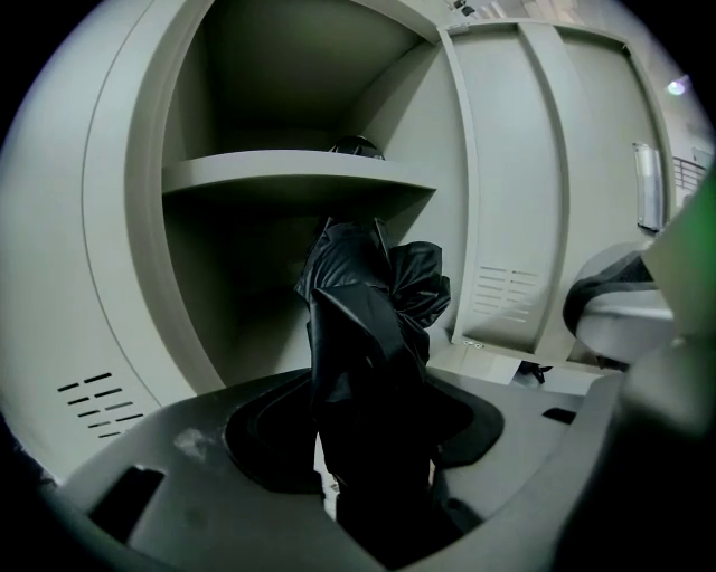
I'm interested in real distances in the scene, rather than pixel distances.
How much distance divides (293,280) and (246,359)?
0.990ft

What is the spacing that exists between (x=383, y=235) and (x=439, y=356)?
6.21 inches

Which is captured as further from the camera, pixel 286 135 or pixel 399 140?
pixel 286 135

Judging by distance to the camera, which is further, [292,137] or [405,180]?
[292,137]

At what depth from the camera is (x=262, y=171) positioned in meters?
0.10

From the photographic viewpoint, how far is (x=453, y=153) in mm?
154

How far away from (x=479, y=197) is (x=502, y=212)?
0.03 metres

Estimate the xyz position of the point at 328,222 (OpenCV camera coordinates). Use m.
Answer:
(-0.030, -0.058, 0.152)

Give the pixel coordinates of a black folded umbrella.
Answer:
(365, 335)

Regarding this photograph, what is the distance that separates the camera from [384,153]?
0.25 metres

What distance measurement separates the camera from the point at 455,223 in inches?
7.13

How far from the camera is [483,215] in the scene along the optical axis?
148mm

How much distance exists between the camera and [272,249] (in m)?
0.41

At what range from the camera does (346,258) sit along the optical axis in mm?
126

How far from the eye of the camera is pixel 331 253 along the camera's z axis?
0.13m

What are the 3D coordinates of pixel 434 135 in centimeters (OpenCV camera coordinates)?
(9.4, -19.0, 16.3)

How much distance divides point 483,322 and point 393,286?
0.478ft

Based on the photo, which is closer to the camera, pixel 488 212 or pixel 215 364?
pixel 215 364
